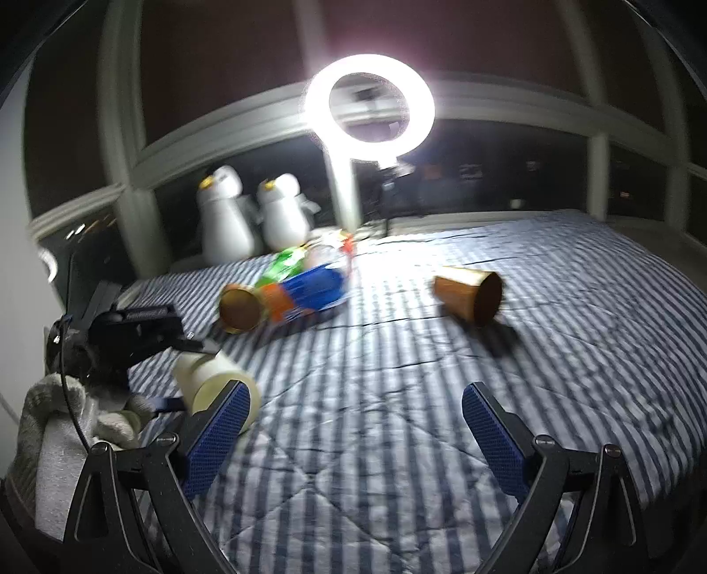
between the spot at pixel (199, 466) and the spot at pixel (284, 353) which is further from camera The spot at pixel (284, 353)
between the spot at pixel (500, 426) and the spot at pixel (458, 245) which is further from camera The spot at pixel (458, 245)
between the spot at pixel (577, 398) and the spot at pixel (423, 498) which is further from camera The spot at pixel (577, 398)
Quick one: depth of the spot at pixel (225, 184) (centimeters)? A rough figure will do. 61 cm
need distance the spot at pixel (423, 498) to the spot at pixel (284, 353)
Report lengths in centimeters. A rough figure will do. 24 cm
